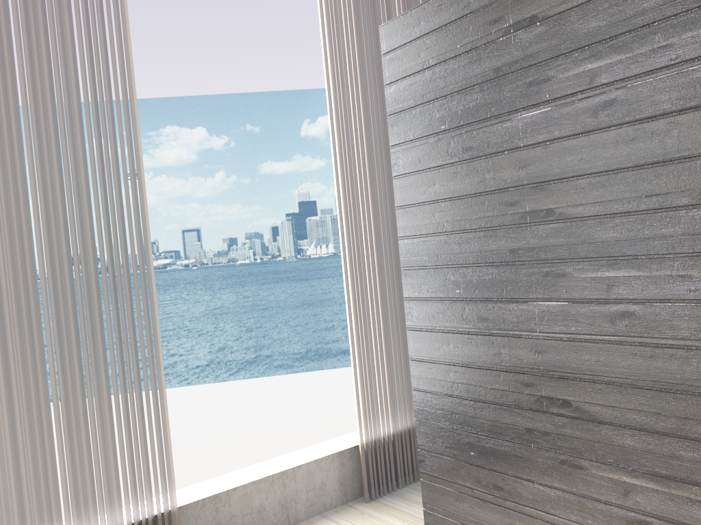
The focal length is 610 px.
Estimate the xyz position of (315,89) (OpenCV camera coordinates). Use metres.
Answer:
(-1.80, -9.01, 31.66)

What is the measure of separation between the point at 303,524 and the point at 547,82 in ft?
7.02

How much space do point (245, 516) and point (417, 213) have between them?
4.93 ft

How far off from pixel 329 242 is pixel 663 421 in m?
30.2

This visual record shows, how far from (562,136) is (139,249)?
157cm

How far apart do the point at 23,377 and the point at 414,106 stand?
173cm

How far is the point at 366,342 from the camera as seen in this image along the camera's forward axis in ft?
9.81

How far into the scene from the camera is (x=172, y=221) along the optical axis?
30.7 metres

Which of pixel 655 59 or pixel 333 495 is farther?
pixel 333 495

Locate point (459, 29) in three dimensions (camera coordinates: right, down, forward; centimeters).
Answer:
(39, -83, 217)

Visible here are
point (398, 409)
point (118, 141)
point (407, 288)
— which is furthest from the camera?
point (118, 141)

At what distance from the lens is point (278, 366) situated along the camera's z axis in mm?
31507

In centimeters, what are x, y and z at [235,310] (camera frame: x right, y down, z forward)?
(-589, 248, 3118)

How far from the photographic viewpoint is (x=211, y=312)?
102 feet

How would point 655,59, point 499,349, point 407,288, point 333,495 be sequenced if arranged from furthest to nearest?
point 333,495, point 407,288, point 499,349, point 655,59

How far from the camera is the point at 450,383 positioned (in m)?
2.36

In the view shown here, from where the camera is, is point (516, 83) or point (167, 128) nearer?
point (516, 83)

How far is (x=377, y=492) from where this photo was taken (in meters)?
2.98

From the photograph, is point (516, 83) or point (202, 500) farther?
point (202, 500)

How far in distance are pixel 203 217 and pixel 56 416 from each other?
97.3 ft

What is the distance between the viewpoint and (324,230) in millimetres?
31770

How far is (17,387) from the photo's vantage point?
81.3 inches

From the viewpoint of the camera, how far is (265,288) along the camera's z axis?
3138 centimetres
